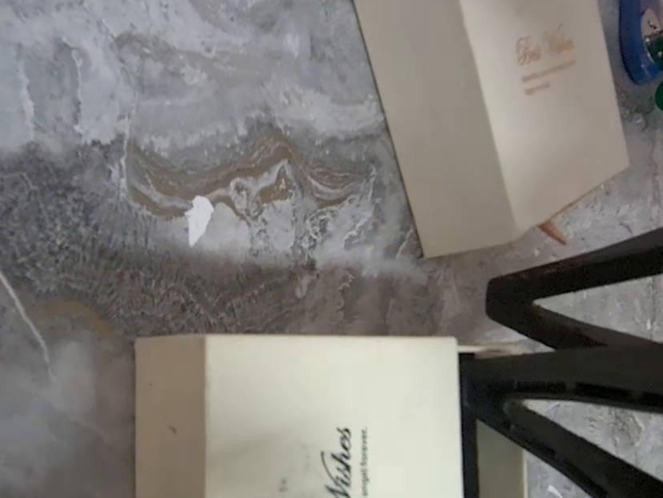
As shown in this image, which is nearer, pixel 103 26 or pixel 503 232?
pixel 103 26

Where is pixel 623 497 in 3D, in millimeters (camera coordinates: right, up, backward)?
(71, -58, -137)

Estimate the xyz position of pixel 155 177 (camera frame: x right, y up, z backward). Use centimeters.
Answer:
(-4.5, 1.6, -13.3)

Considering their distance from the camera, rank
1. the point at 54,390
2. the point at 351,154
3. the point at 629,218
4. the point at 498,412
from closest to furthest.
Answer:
the point at 54,390 < the point at 498,412 < the point at 351,154 < the point at 629,218

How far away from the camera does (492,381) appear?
0.156 metres

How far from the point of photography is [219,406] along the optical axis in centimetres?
9.8

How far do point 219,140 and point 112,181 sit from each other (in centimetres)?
3.3

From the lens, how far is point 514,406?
0.519 feet

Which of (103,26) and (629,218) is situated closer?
(103,26)

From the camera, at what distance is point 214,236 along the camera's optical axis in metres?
0.143

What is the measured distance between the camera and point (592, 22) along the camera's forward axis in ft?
0.735

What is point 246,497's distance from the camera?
3.89 inches

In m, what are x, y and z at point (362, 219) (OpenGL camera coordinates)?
(0.009, 0.008, -0.182)

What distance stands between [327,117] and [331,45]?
2.3cm

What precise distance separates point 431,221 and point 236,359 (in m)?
0.108

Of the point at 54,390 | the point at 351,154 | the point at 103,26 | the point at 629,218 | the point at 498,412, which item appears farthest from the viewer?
the point at 629,218

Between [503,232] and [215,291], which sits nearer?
[215,291]

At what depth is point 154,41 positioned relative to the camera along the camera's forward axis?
0.139 m

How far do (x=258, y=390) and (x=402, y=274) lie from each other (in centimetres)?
9.7

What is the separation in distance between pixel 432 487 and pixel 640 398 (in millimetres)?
53

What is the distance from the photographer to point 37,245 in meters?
0.112

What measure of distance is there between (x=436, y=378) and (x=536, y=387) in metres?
0.030

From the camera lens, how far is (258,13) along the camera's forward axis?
16.3 cm
